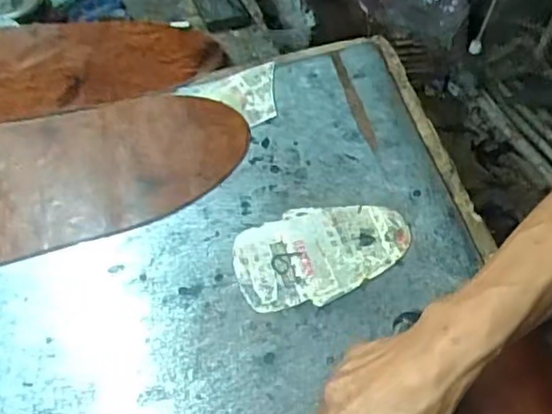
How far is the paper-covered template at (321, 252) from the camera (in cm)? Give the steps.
Opposite edges: (232, 263), (412, 242)
Physical size ≈ 15.9 cm
Apparent size = sqrt((412 - 232)^2 + (263 - 242)^2) = 181 px
Focal length ≈ 600 px
Depth = focal length * physical size / apparent size = 600 * 15.9 / 181 = 52.7 cm
